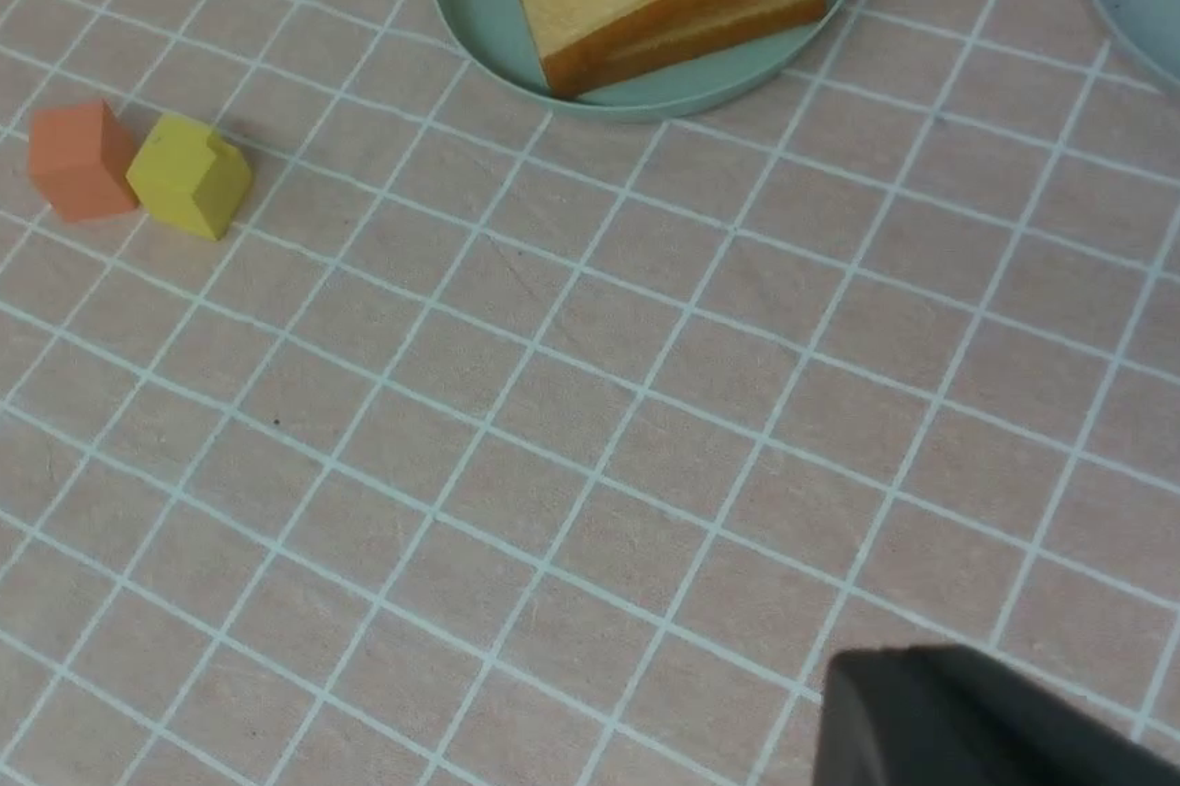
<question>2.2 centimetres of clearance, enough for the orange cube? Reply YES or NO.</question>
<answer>NO</answer>
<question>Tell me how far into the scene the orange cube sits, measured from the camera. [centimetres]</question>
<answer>52.3</answer>
